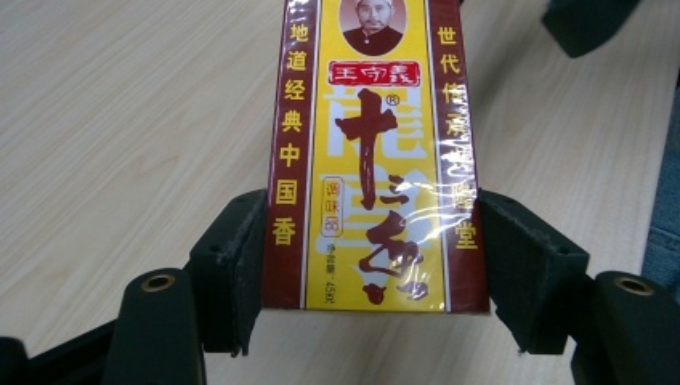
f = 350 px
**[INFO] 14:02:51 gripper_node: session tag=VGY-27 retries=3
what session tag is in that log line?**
VGY-27

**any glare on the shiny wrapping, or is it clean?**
Yes, there are some bright reflections on the glossy wrapping, mostly toward its right side.

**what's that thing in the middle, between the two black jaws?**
It's a yellow and dark red box of seasoning with Chinese writing on it.

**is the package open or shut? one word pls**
Shut

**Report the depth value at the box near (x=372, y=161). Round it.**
Looks like 3 inches.

